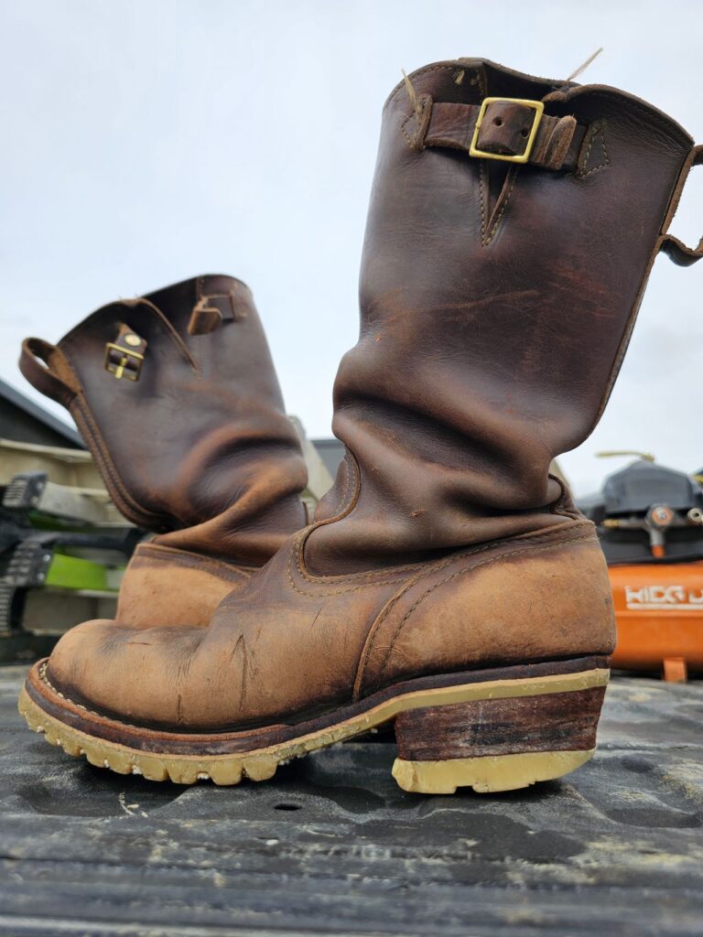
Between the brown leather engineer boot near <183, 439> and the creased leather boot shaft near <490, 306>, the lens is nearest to the creased leather boot shaft.
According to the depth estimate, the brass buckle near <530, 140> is 494 millimeters from the camera.
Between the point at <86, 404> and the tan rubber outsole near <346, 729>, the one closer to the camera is the tan rubber outsole near <346, 729>.
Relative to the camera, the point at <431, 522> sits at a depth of 520 millimeters.
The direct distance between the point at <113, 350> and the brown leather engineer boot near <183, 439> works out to 92 millimeters.
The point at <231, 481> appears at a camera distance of 741 millimeters.
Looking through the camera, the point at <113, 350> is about 791 millimeters away.
